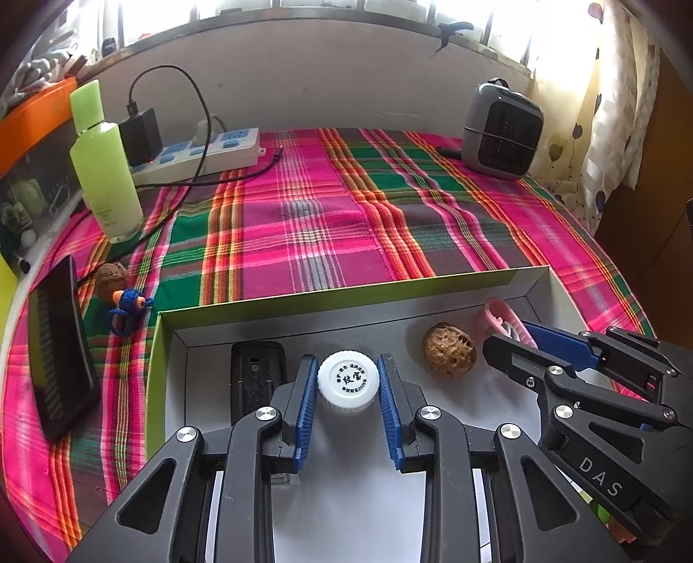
Operator: What is the distance between the camera and the point at [298, 152]? I need it in centimetres. A rough figure will do. Tell me briefly.
Robot: About 29 cm from the camera.
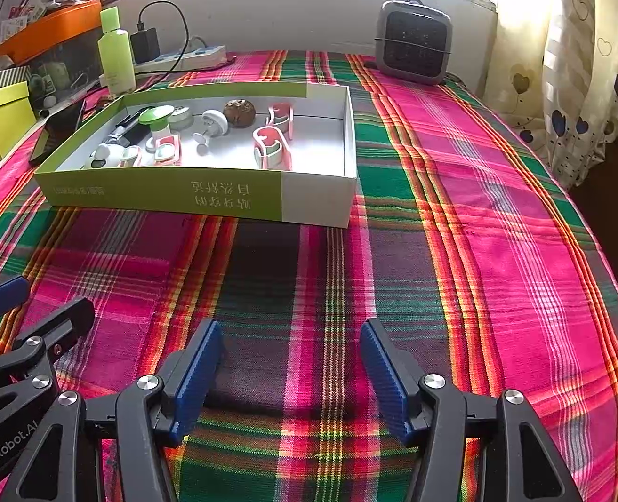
Operator: What is the distance between the camera and the point at [226, 26]? I need it in centimetres. A rough figure will do. Tell me briefly.
Robot: About 49 cm from the camera.
